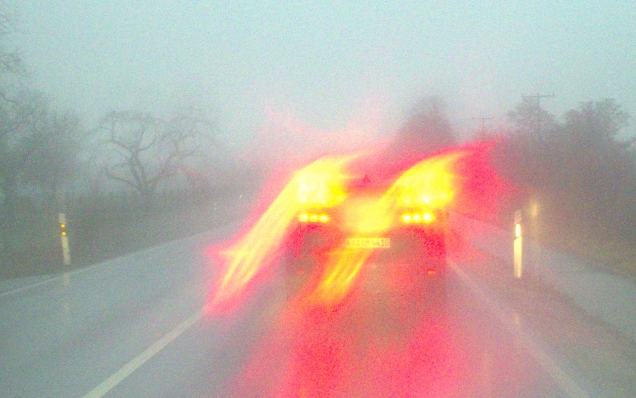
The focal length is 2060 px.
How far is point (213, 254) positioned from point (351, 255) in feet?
4.71

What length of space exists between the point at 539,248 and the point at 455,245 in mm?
11270

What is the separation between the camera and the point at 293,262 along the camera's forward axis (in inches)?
841

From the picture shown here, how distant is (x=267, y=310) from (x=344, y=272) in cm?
88

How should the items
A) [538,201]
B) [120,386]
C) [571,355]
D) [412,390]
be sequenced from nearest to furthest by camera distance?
[120,386]
[571,355]
[412,390]
[538,201]

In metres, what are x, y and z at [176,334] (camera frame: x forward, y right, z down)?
(20.02, -1.37, 1.30)

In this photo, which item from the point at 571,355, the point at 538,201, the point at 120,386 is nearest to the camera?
the point at 120,386

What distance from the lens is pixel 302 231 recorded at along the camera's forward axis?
70.4 feet

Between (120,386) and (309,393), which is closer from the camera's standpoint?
(120,386)

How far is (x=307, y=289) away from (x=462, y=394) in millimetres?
1930

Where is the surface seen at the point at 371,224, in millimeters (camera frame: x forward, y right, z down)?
(21239, 546, 258)

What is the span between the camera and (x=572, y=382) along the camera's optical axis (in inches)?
621

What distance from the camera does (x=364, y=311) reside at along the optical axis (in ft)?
70.3

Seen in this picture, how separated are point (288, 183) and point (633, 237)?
29.0m

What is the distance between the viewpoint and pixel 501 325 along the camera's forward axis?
839 inches

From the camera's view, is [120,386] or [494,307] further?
[494,307]

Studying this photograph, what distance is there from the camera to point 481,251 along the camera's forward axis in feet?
69.8

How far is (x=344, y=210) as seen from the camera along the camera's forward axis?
69.9 feet

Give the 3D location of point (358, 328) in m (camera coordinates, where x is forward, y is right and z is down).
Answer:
(21.43, 0.42, 1.33)

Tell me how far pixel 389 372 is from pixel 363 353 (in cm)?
36

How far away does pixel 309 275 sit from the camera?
840 inches

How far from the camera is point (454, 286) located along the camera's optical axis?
2131 cm

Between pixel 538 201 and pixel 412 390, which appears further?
pixel 538 201
